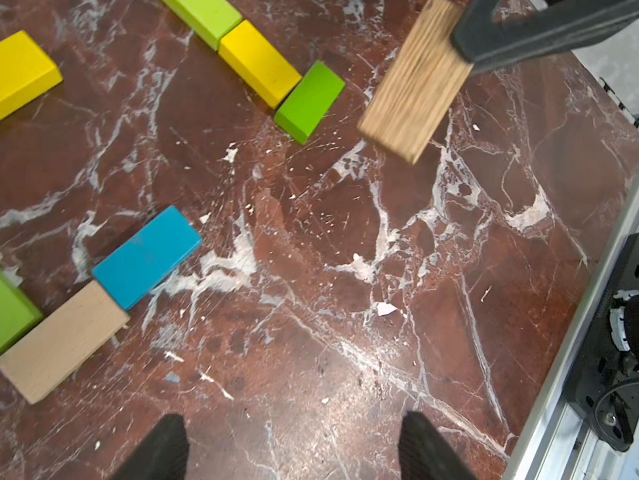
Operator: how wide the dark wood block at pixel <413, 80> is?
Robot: 2.9 centimeters
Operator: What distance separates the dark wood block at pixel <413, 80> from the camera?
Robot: 14.7 centimeters
